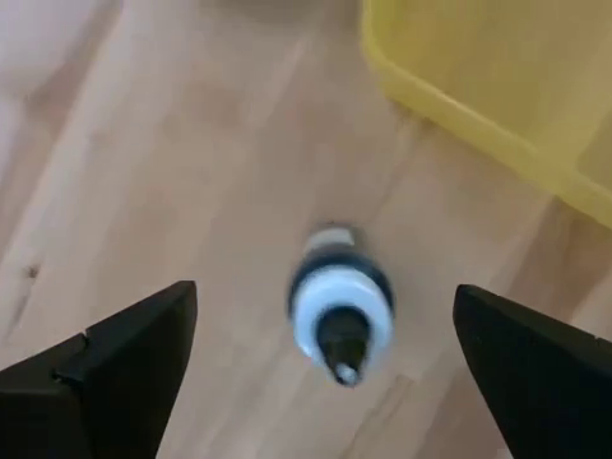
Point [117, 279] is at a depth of 0.213 metres.
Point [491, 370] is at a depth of 0.092 metres.
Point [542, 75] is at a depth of 0.186 metres.
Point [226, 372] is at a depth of 0.217 metres.
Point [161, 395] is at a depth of 0.084 metres.
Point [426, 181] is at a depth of 0.197 metres.
